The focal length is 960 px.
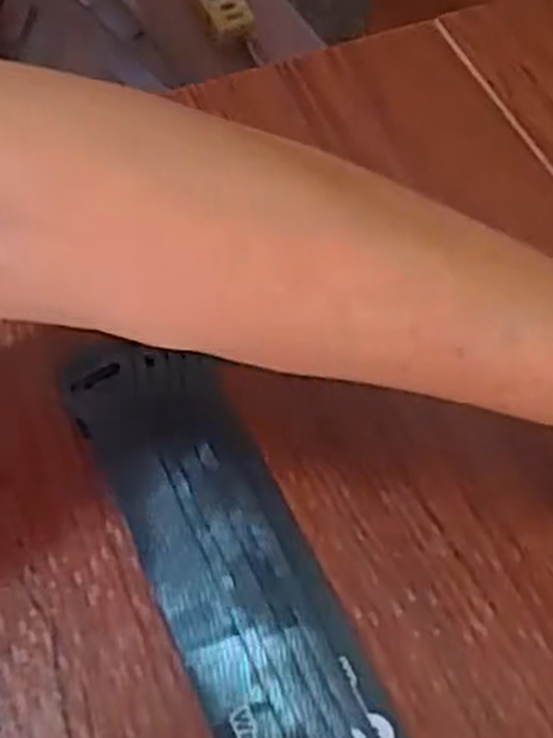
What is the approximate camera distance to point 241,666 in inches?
12.30

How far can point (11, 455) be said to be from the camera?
1.126 ft

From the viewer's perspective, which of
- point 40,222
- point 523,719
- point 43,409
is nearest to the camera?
point 40,222

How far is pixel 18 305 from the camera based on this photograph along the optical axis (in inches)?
10.34

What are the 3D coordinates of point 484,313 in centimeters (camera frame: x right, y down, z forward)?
(5.5, -1.5, 25.4)

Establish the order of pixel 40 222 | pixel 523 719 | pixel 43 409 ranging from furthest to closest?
pixel 43 409
pixel 523 719
pixel 40 222

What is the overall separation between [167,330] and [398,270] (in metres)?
0.066

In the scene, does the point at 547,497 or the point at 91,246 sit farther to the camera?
the point at 547,497

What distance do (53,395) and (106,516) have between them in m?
0.051

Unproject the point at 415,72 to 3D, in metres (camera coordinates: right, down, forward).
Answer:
(0.065, -0.137, 0.435)

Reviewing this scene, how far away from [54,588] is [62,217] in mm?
143

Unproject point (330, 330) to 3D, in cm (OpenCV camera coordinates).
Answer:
(1.4, -1.1, 25.8)

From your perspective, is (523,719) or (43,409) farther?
(43,409)

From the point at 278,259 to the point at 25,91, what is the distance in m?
0.077

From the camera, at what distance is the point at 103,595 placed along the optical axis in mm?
325

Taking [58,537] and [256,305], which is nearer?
[256,305]

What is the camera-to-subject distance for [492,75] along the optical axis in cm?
44.3

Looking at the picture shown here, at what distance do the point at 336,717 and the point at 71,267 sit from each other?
0.529 ft

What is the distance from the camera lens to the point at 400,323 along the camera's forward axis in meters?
0.254

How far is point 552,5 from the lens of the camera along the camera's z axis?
481mm

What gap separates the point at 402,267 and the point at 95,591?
15.4 cm

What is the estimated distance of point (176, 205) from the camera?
23.5 centimetres

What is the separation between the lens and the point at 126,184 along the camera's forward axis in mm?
230
